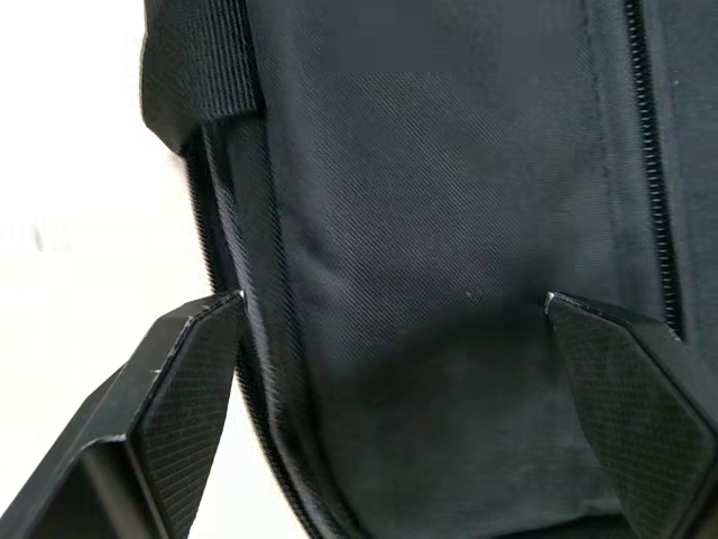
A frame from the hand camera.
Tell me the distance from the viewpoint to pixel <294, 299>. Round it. Looks like 10 cm.
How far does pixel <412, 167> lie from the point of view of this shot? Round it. Estimated at 10 cm.
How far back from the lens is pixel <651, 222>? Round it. It's roughly 10 cm from the lens.
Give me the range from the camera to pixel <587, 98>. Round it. Depth: 10 cm.
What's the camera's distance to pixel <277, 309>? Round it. Somewhere near 10 cm.
